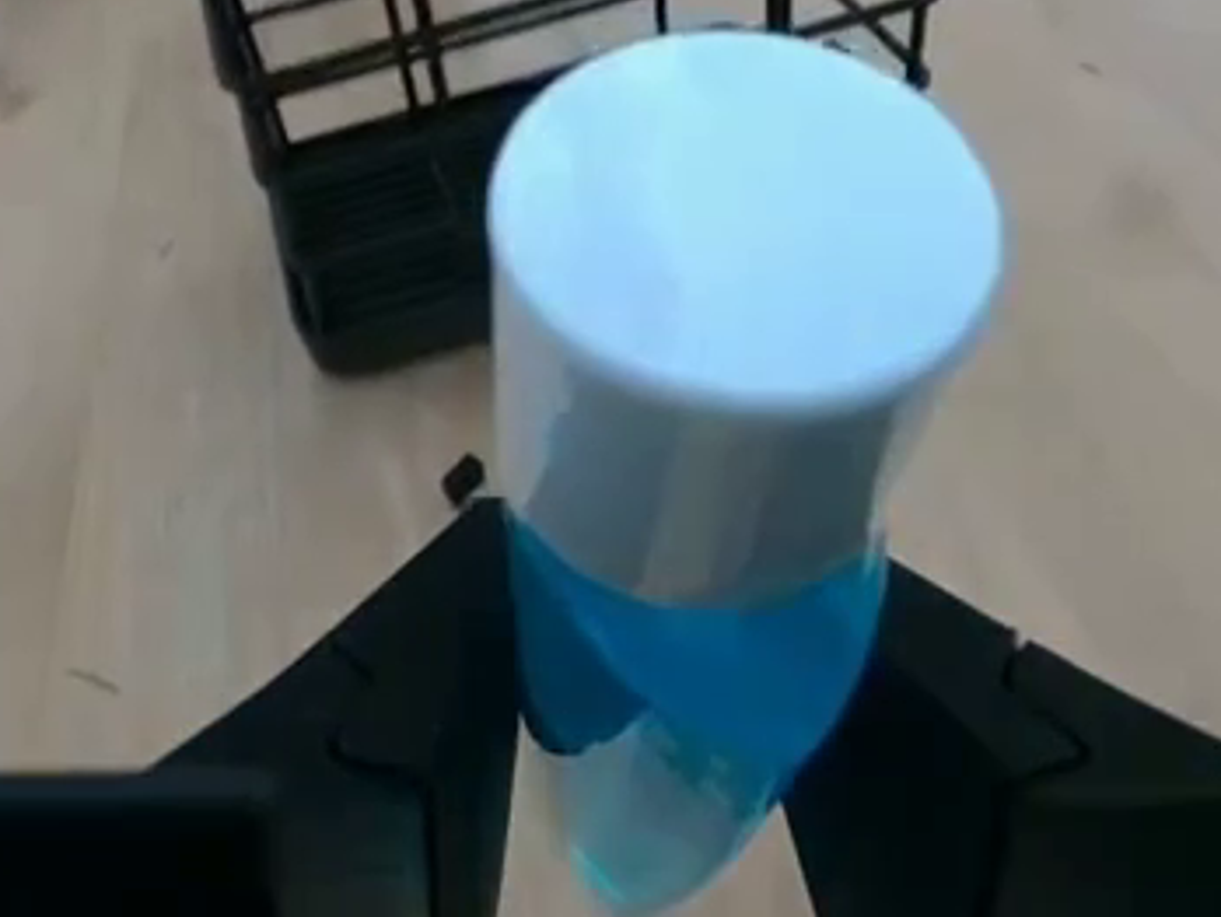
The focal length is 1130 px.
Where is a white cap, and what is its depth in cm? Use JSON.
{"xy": [743, 201], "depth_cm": 5.3}
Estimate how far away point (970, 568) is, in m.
0.21
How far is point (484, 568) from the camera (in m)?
0.09
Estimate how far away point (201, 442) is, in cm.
25.5
